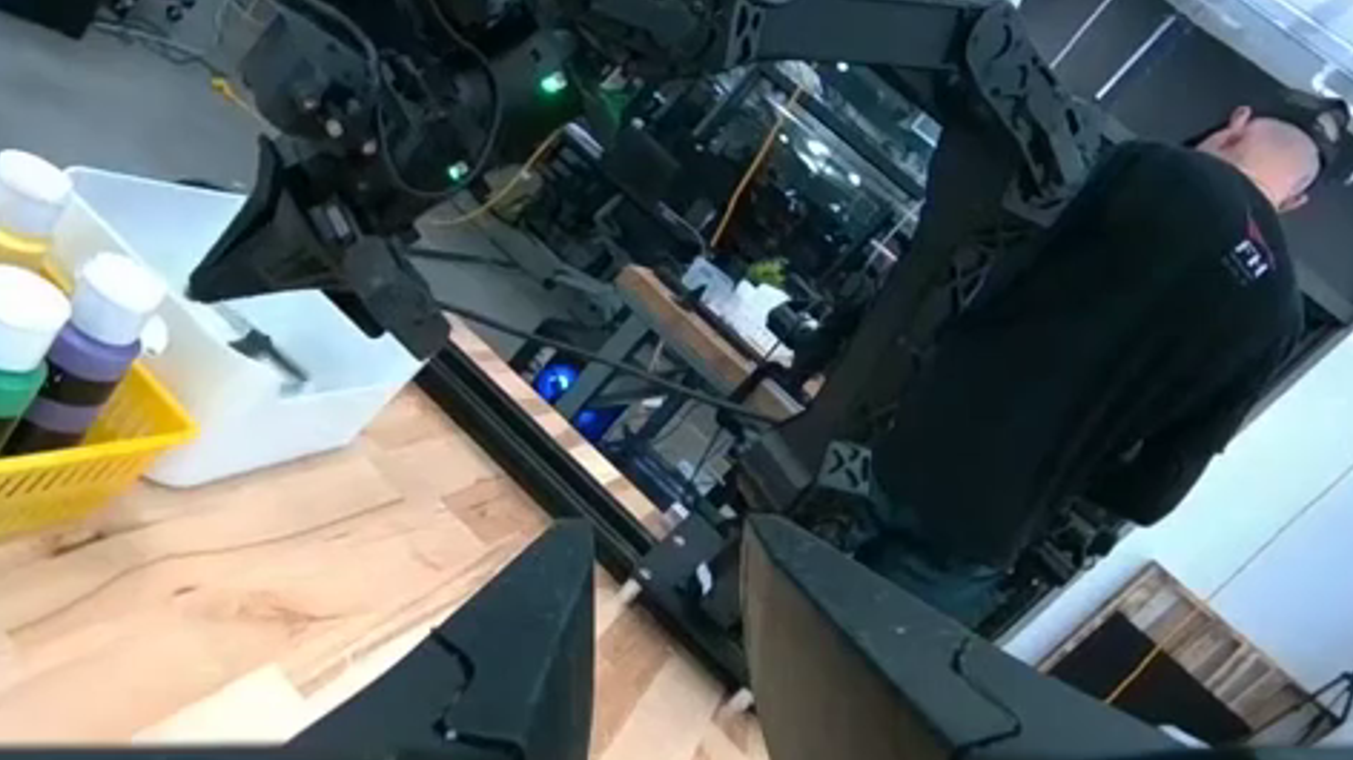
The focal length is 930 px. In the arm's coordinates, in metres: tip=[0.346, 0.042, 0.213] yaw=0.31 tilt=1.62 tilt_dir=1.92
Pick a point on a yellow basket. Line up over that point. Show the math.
Yellow basket: pixel (15, 474)
Going straight down, the gripper lands: below the picture
Gap right in the picture: about -0.117 m
Gap up in the picture: about 0.178 m
Picture right, in the arm's axes = (cos(yaw), sin(yaw)) = (cos(0.31), sin(0.31)) = (0.952, 0.305)
Picture up, in the arm's axes = (-sin(yaw), cos(yaw)) = (-0.305, 0.952)
Move = gap right * picture right + gap up * picture up = -0.117 * (0.952, 0.305) + 0.178 * (-0.305, 0.952) = (-0.166, 0.134) m
Goal = tip + move = (0.346, 0.042) + (-0.166, 0.134) = (0.180, 0.176) m
Distance to move = sqrt((-0.166)^2 + 0.134^2) = 0.213 m
Already lined up (within 0.02 m)? 0.213 >= 0.02, so no
